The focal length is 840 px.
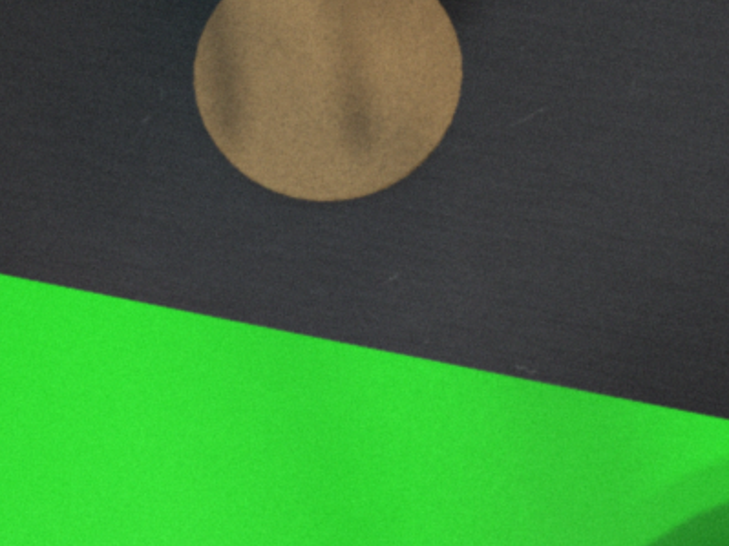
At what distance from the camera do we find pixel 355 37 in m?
0.298

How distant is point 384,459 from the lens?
0.271m

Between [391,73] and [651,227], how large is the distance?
0.340ft

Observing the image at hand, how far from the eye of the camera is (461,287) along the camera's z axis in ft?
0.926

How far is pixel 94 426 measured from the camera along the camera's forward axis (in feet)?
0.899

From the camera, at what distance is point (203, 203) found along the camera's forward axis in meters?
0.289

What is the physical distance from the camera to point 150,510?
26.8 centimetres

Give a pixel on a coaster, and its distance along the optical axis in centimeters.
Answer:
(327,75), 29.5 centimeters

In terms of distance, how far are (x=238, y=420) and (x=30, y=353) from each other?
0.246 ft

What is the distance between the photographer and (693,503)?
268mm

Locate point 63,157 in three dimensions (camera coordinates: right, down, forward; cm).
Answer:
(-10.7, -4.1, 29.3)

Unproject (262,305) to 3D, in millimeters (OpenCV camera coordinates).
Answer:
(-35, 11, 282)

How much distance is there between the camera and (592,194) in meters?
0.289
